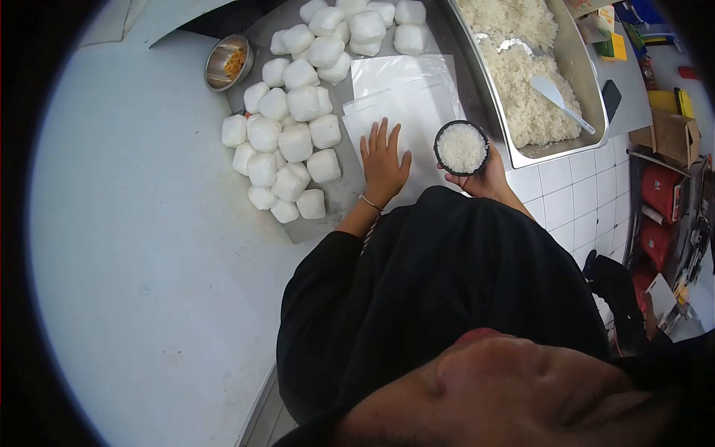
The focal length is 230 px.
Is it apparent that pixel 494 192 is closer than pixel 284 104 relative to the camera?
Yes

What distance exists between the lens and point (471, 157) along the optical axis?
357 millimetres

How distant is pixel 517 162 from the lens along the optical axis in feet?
1.249

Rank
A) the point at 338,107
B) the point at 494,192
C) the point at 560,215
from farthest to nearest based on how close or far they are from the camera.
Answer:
the point at 560,215
the point at 338,107
the point at 494,192

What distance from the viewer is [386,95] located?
0.481m

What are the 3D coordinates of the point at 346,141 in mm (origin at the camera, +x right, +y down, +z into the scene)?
(-92, -200, 541)

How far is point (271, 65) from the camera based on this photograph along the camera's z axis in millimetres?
432

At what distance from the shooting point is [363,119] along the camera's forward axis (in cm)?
50.3

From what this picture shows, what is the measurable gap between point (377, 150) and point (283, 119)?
0.813 feet

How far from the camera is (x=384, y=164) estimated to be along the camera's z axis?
1.477ft

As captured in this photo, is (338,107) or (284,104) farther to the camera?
(338,107)

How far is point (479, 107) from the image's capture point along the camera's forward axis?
46.8 centimetres

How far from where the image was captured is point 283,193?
0.533 m

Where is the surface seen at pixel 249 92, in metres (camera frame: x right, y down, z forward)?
(-0.346, -0.334, 0.446)

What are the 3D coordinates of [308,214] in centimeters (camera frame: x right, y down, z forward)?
(-19.8, -1.9, 58.9)

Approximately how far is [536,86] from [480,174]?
29.1 cm

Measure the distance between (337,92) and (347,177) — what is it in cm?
22.5

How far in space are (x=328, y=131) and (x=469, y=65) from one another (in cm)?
38.0

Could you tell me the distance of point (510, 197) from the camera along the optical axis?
1.197 ft

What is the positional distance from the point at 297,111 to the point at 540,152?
540 mm

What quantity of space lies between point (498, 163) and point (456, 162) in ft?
0.254

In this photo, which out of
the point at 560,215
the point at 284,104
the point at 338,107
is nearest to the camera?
the point at 284,104
